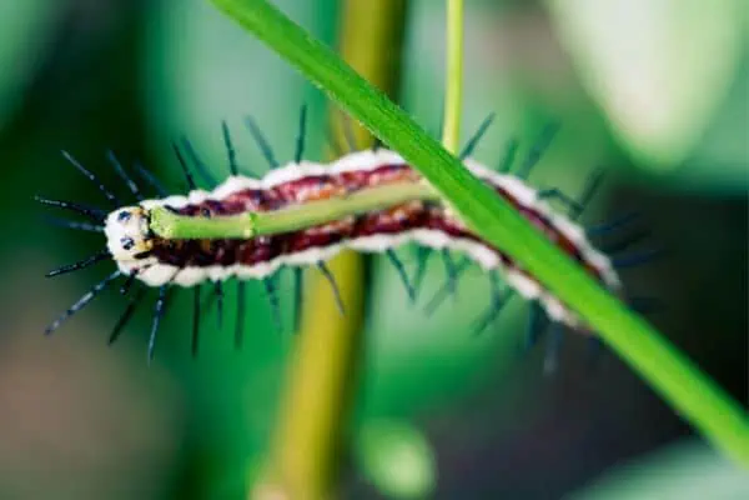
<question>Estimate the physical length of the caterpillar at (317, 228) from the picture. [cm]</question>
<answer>4.0 centimeters</answer>
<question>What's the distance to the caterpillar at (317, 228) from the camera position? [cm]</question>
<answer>13.0 centimeters</answer>
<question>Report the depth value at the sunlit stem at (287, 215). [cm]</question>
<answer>11.6 centimeters</answer>
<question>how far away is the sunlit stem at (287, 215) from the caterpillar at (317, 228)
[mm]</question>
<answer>15 millimeters</answer>
